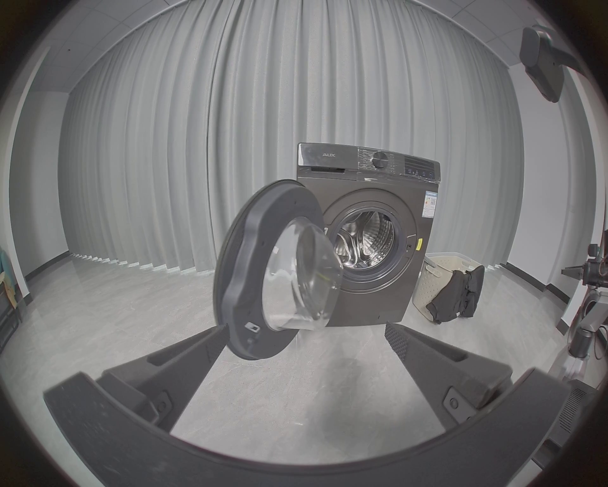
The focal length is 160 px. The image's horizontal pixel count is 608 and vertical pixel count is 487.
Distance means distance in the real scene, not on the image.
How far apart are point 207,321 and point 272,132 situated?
1.230 metres

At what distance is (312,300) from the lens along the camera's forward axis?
0.329m

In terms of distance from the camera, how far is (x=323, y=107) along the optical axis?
0.867m

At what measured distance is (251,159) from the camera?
3.394 feet

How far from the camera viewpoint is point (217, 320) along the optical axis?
0.740 feet

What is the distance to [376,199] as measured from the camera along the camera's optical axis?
58.5 centimetres

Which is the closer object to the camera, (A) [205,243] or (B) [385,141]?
(B) [385,141]

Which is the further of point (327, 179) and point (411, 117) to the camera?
point (411, 117)

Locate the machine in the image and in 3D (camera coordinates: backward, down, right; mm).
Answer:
(374, 234), at (-898, -48, 407)

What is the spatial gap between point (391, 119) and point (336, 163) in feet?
2.989

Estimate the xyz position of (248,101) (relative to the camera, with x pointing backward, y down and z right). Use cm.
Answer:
(-87.8, -96.6, -37.6)

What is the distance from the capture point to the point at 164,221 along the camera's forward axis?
111.6cm

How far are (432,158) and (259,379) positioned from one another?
170.1 cm

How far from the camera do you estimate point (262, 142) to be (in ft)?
3.104

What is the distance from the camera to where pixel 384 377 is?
1.700 ft

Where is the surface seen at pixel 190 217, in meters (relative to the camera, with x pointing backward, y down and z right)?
(-1.089, -0.198, -0.851)

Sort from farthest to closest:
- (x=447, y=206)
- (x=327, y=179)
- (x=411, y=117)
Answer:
1. (x=447, y=206)
2. (x=411, y=117)
3. (x=327, y=179)

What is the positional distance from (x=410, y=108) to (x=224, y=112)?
132.3cm
